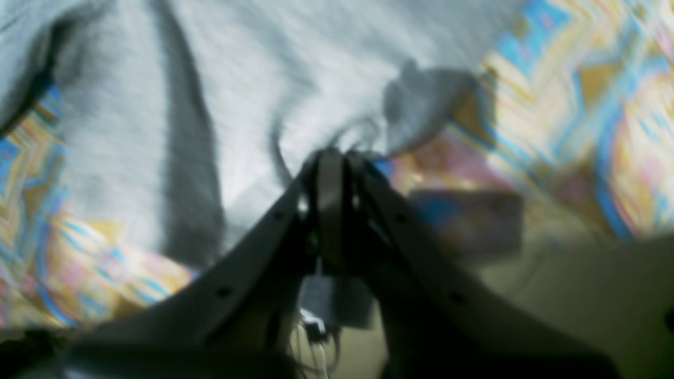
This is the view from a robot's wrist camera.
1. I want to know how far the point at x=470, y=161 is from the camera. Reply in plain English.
Around 11.3 centimeters.
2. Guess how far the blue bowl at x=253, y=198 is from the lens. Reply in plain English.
I can't tell, because I don't see any blue bowl.
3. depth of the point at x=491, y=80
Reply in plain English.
The camera is 10.9 centimeters from the point at x=491, y=80.
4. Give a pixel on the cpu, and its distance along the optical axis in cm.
I can't find the cpu in this picture.
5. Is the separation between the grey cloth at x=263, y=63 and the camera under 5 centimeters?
No.
